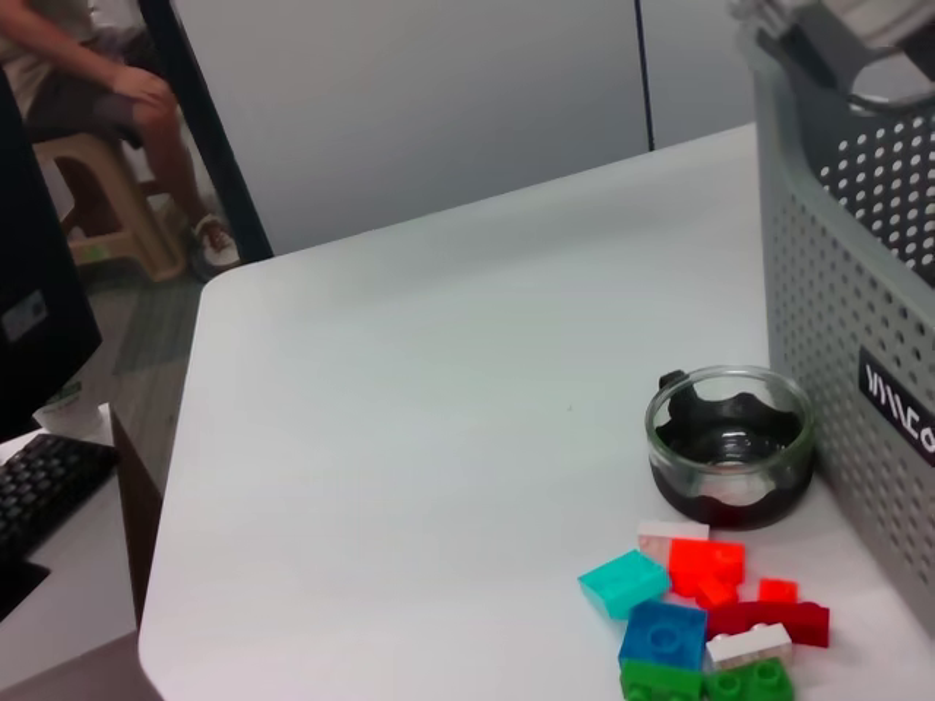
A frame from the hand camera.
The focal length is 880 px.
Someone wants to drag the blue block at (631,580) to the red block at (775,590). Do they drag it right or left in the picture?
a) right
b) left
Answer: a
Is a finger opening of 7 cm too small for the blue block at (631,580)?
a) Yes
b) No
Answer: b
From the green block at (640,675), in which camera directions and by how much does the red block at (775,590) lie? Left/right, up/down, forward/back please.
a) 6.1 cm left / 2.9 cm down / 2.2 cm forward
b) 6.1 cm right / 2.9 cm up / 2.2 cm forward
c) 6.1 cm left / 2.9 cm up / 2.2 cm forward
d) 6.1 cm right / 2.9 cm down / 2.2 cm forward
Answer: b
